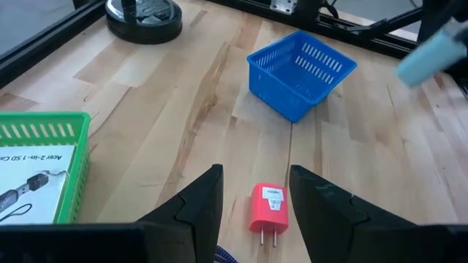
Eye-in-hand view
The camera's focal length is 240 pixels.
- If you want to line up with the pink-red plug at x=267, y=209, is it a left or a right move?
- right
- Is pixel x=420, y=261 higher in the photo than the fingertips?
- no
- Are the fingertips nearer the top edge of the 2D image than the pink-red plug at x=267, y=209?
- yes
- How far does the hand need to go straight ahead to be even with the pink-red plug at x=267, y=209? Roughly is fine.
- roughly 8 cm
